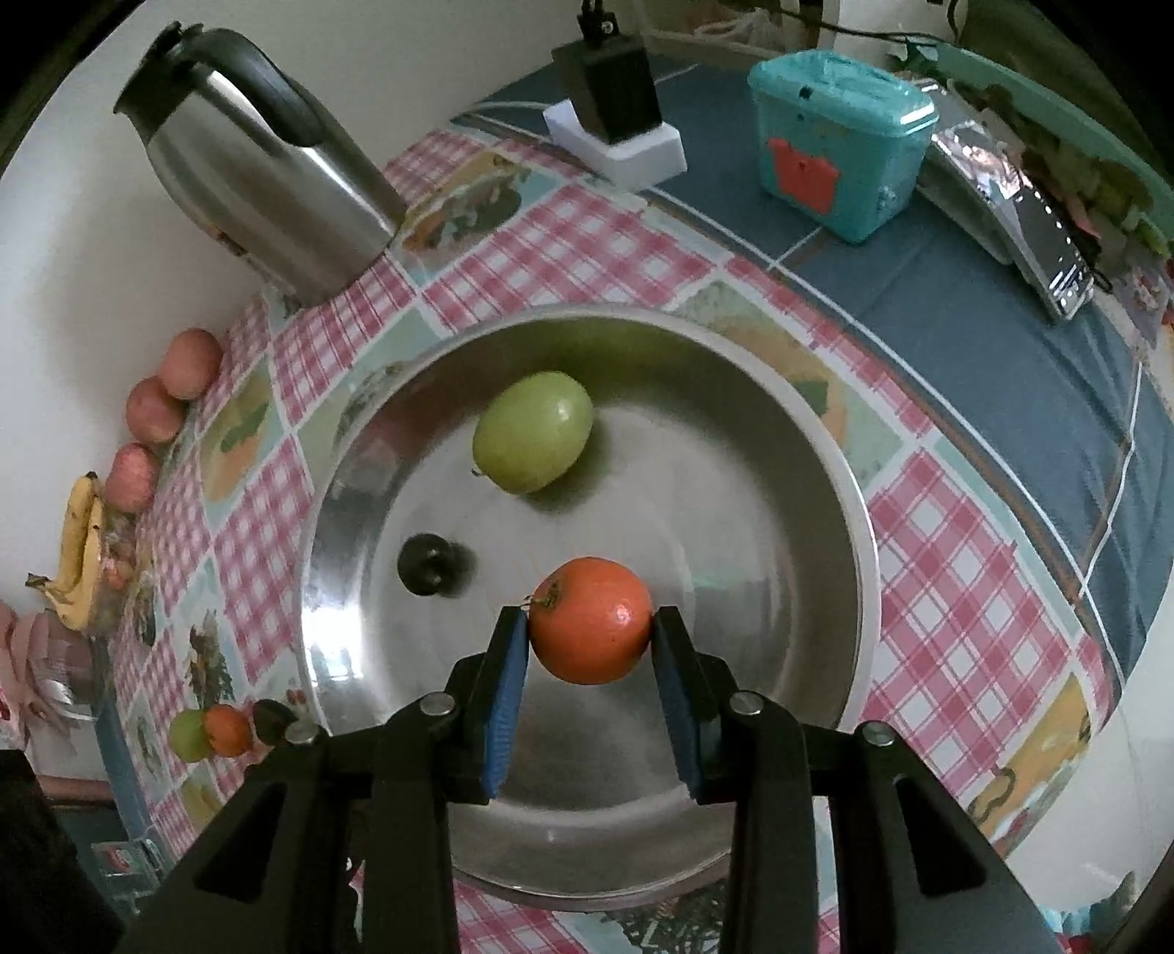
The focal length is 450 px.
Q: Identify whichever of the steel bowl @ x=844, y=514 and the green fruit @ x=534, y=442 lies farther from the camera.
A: It's the green fruit.
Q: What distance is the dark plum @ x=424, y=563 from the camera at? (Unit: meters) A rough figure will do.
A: It's about 0.18 meters away.
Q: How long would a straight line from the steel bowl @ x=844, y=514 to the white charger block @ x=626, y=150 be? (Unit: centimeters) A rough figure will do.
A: I get 23 centimeters.
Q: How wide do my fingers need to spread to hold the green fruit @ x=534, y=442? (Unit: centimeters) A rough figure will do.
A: I'd put it at 5 centimeters.
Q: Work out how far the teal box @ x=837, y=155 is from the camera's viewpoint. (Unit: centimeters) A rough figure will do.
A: About 13 centimeters.
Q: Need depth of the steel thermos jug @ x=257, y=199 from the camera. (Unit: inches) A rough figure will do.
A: About 7 inches from the camera.
